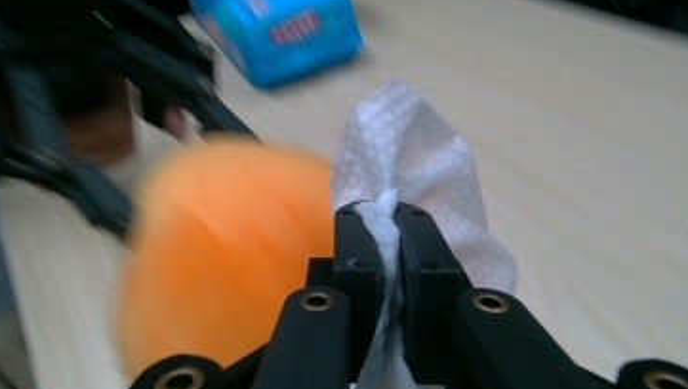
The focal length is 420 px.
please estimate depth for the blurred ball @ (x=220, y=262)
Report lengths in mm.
Maybe 106 millimeters.
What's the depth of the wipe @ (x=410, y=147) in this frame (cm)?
13.2 centimeters from the camera.
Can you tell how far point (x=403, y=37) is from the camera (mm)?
460 millimeters or so.
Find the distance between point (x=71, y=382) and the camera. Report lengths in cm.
It's roughly 20.5 centimeters from the lens.
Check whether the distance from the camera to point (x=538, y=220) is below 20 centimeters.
No.
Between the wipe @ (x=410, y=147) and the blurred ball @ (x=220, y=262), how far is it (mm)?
Somewhere around 68 millimeters.
